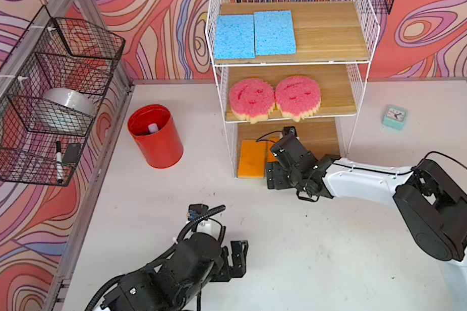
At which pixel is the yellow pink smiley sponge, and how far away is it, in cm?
(298, 97), 80.4 cm
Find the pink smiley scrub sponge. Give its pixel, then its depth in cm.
(252, 99), 80.7 cm
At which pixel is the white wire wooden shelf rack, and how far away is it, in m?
(288, 49), 0.696 m
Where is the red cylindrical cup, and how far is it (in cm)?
(153, 126), 100.5 cm
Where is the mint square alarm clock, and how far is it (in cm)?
(396, 117), 111.3 cm
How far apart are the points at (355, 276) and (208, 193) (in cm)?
41.7
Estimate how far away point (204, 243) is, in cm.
59.5
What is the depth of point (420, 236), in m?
0.557
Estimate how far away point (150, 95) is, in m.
1.244
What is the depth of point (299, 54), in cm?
70.7
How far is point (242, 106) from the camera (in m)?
0.790
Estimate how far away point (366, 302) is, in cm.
80.9
